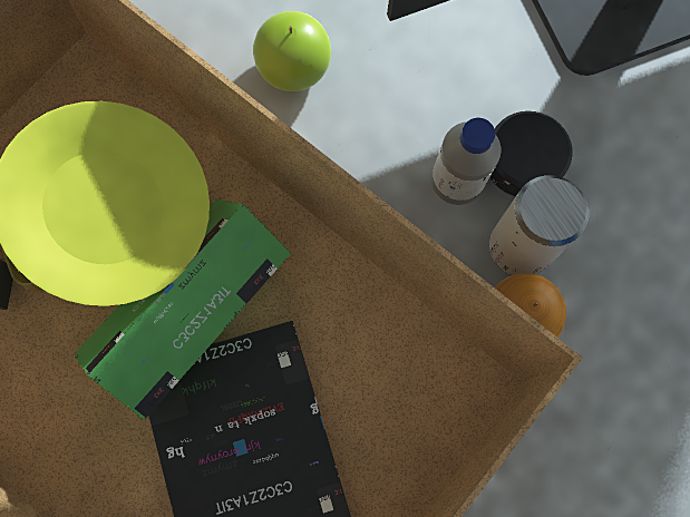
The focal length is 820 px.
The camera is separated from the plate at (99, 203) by 73 cm.
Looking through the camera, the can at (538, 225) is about 72 cm away.
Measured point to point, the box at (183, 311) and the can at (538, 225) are 32 cm apart.
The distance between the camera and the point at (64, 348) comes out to 80 cm.
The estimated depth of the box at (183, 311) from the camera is 72 cm.
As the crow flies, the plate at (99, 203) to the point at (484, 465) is 40 cm.
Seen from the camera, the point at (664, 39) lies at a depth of 90 cm.
